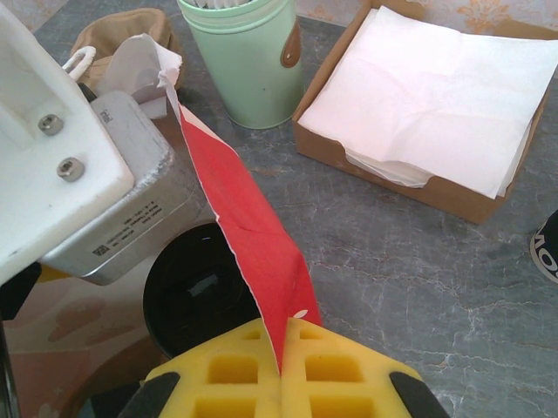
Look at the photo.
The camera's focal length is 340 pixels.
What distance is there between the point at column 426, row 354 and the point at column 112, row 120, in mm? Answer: 301 millimetres
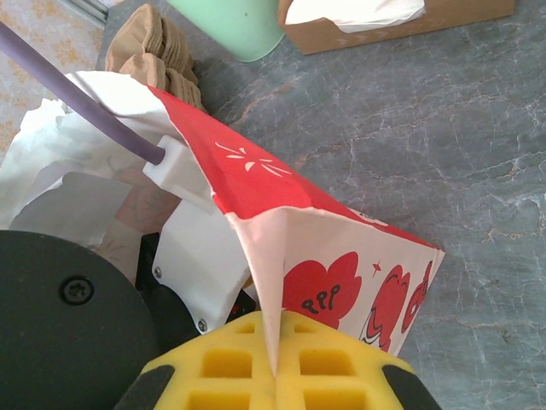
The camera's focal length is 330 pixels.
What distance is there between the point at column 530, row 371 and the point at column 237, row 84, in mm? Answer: 419 millimetres
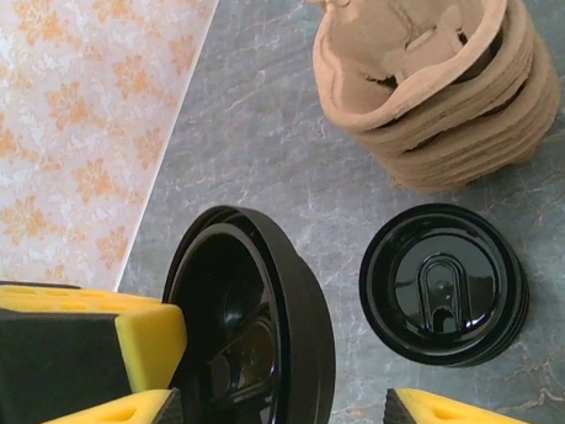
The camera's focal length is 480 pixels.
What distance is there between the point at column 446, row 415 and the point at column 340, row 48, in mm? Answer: 253 millimetres
